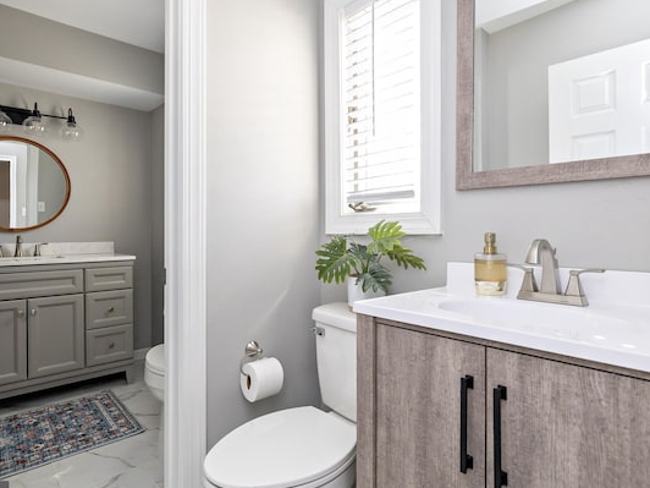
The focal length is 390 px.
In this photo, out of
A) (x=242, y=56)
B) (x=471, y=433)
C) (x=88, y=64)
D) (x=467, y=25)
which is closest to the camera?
(x=471, y=433)

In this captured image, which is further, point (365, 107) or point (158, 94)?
point (158, 94)

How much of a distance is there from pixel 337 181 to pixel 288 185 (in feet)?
0.70

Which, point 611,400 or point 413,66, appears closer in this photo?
point 611,400

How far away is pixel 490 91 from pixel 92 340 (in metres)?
2.77

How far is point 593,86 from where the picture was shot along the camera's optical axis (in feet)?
3.52

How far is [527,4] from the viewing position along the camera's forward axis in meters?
1.19

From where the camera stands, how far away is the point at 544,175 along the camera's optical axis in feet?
3.69

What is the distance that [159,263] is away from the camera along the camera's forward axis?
3349mm

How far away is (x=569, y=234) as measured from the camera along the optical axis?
3.57 feet

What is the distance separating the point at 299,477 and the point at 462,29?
4.68 ft

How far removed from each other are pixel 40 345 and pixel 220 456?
6.50ft

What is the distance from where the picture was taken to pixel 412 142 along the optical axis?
1.47m

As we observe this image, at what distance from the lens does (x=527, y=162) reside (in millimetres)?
1170

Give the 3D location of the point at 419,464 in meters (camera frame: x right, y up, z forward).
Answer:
(0.21, -0.49, 0.87)

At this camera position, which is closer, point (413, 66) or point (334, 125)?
point (413, 66)

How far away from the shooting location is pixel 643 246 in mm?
976

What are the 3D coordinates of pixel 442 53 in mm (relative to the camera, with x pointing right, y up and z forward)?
(399, 648, 1351)

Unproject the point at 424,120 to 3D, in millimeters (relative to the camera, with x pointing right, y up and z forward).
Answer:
(350, 435, 1399)

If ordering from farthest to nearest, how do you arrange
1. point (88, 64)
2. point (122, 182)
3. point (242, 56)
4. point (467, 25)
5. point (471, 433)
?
point (122, 182)
point (88, 64)
point (242, 56)
point (467, 25)
point (471, 433)

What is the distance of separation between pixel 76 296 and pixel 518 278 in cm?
264

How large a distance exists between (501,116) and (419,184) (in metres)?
0.34

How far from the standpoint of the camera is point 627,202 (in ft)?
3.28
